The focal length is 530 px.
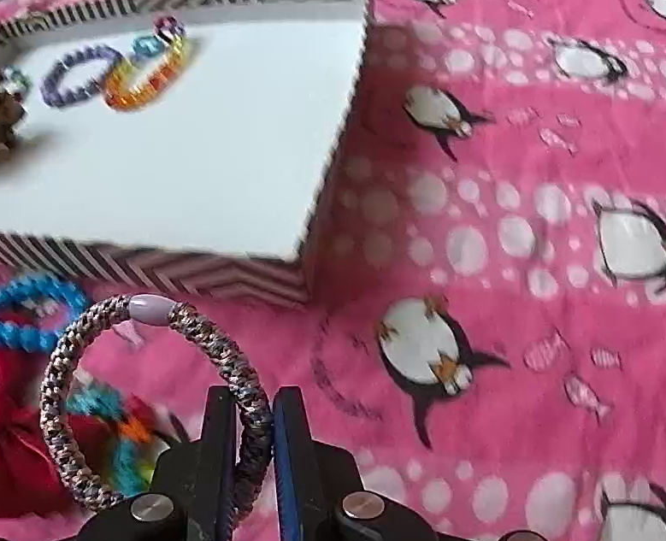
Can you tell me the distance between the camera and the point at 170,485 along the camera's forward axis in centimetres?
8.5

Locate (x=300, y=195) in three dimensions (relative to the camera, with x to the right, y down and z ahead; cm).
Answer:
(-1.5, -3.6, 24.8)

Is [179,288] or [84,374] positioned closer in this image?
[84,374]

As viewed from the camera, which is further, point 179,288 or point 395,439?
point 179,288

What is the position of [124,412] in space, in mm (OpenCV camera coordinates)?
(-80, 56, 189)

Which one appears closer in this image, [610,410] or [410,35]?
[610,410]

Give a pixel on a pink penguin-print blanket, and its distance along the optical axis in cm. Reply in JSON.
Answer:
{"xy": [537, 262], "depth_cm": 21.8}

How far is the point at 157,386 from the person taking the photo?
20.2 centimetres

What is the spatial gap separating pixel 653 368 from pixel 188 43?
0.34 m

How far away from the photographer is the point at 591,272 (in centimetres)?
21.2

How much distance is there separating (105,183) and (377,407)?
0.19 m

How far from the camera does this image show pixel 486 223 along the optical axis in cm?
23.1

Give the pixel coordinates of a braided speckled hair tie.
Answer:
[152, 399]

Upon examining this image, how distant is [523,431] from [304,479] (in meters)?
0.12

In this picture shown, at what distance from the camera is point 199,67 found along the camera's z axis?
31.9 cm

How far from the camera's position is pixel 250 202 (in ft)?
0.82

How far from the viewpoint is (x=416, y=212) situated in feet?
0.78

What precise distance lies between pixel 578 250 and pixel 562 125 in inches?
3.25

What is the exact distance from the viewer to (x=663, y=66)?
282mm
